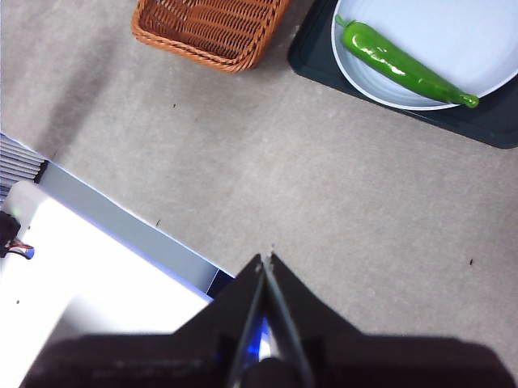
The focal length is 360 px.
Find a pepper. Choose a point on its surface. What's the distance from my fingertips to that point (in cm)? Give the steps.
Where the fingertips would meet: at (265, 263), depth ≈ 13.4 cm
Pepper: at (401, 65), depth ≈ 36.4 cm
Forward = object depth − fingertip depth = 36.4 − 13.4 = 23.0 cm
Right of the fingertips ≈ 13.5 cm
Down from the fingertips ≈ -15.3 cm
Straight-line distance = √(forward² + right² + down²) = √(23.0² + 13.5² + (-15.3)²) = 30.7 cm
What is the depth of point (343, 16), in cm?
39.9
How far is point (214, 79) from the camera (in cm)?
47.5
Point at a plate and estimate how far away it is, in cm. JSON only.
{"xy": [477, 40], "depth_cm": 36.2}
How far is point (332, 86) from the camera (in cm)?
41.2
